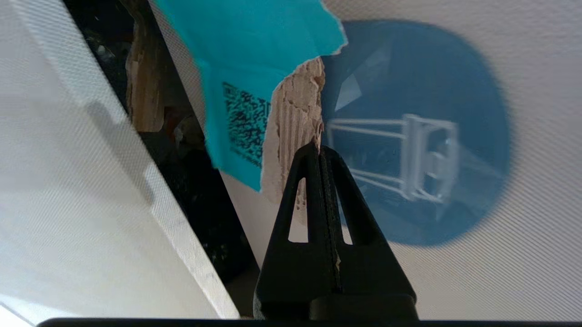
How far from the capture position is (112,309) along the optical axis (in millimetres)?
252

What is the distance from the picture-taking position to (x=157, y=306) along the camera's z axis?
222 millimetres

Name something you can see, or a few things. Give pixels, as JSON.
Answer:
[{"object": "torn cardboard scrap", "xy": [295, 131]}, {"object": "round blue sticker", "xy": [418, 136]}]
